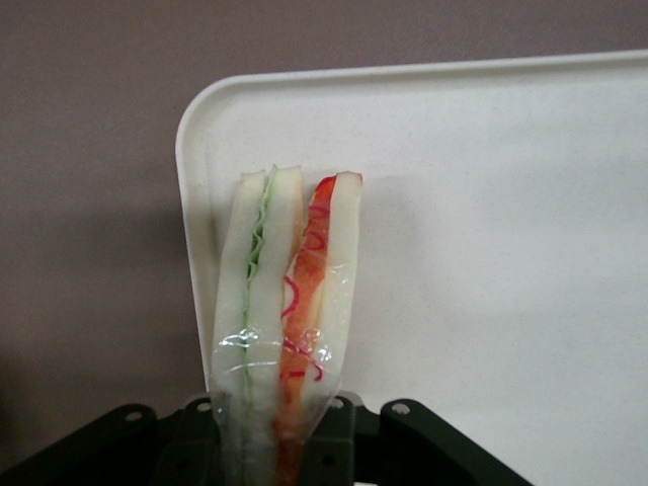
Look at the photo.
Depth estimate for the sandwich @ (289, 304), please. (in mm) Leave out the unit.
118
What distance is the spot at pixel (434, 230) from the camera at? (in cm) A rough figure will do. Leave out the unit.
20
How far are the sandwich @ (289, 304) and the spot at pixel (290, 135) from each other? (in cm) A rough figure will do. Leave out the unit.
10
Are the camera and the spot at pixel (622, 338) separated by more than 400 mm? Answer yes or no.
No.
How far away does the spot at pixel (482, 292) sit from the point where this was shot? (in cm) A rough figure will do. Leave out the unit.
21
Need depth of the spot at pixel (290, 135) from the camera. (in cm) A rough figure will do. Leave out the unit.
19
